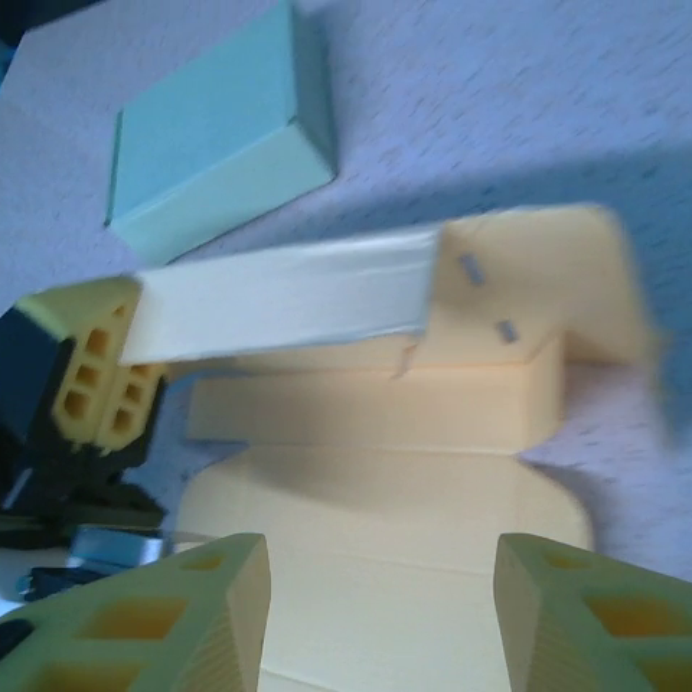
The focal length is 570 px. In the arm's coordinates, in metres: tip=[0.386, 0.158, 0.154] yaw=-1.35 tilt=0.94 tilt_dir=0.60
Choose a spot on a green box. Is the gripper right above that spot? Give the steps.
Green box: pixel (219, 137)
Where the gripper would land: (553, 573)
Error right in the picture ≈ -0.148 m
Error up in the picture ≈ 0.234 m
Picture right, in the arm's axes = (cos(yaw), sin(yaw)) = (cos(-1.35), sin(-1.35)) = (0.219, -0.976)
Picture up, in the arm's axes = (-sin(yaw), cos(yaw)) = (0.976, 0.219)
Move = error right × picture right + error up × picture up = -0.148 × (0.219, -0.976) + 0.234 × (0.976, 0.219) = (0.196, 0.196) m
Goal = tip + move = (0.386, 0.158) + (0.196, 0.196) = (0.582, 0.354) m
Length of the move = √(0.196² + 0.196²) = 0.277 m
Lined up (within 0.02 m)? 0.277 ≥ 0.02, so no
